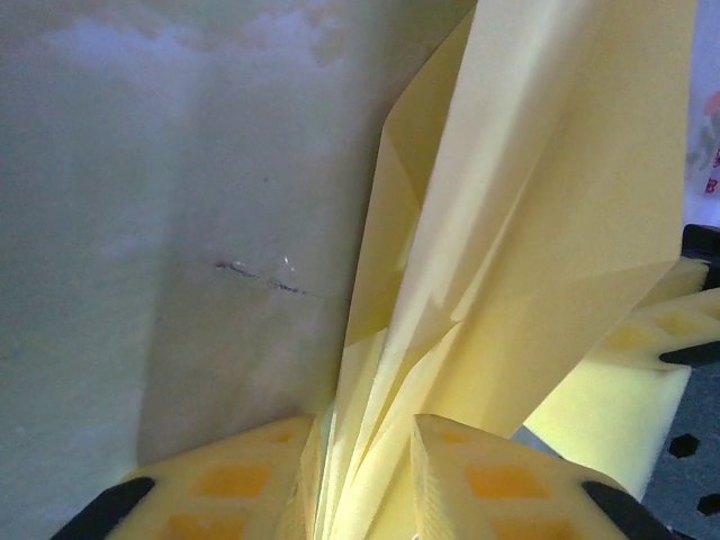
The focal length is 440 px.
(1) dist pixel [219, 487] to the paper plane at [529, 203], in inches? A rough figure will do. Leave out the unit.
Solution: 3
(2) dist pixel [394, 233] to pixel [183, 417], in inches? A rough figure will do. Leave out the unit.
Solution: 2
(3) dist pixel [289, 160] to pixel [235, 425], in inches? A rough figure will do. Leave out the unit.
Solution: 2
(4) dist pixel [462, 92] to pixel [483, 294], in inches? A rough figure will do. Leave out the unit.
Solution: 2
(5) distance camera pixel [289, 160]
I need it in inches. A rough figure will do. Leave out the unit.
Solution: 3
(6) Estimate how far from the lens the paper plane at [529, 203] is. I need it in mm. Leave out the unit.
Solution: 98
